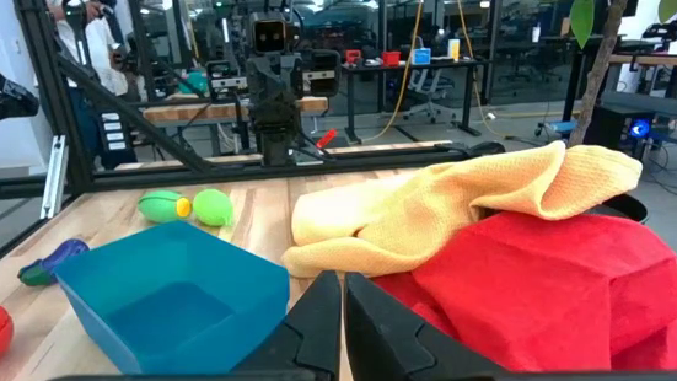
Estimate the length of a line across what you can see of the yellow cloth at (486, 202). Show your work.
Actual span: about 31.0 cm
Endpoints: (291, 247), (640, 167)
Apparent span = sqrt((640 - 291)^2 + (247 - 167)^2) = 358 px
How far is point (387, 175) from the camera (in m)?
0.73
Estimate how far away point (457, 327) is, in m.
0.27
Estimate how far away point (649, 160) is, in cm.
330.3
